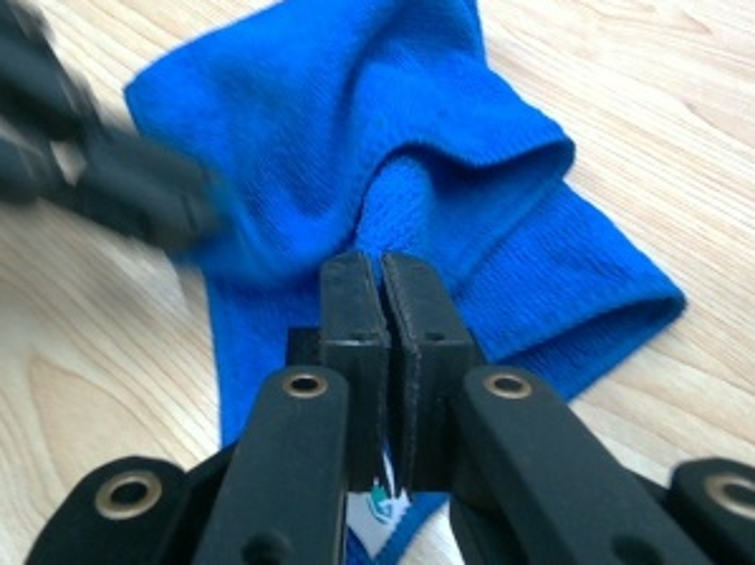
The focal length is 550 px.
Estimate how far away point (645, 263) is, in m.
0.140
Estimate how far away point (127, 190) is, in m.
0.129
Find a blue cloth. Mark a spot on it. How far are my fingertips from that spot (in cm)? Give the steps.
Where the fingertips would meet: pixel (367, 293), depth ≈ 11.2 cm
Blue cloth: pixel (382, 152), depth ≈ 15.1 cm
Forward = object depth - fingertip depth = 15.1 - 11.2 = 3.9 cm
Right of the fingertips ≈ 0.7 cm
Down from the fingertips ≈ -3.7 cm
Total distance = √(forward² + right² + down²) = √(3.9² + 0.7² + (-3.7)²) = 5.4 cm
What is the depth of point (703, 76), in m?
0.214
